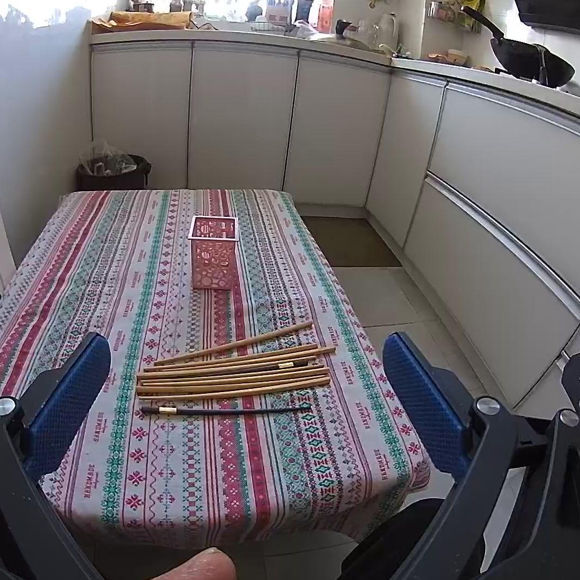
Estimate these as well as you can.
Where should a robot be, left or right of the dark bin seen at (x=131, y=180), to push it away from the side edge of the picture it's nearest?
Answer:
left
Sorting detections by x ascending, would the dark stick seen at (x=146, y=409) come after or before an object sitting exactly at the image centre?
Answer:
before
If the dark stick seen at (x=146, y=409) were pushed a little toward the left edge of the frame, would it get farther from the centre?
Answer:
yes
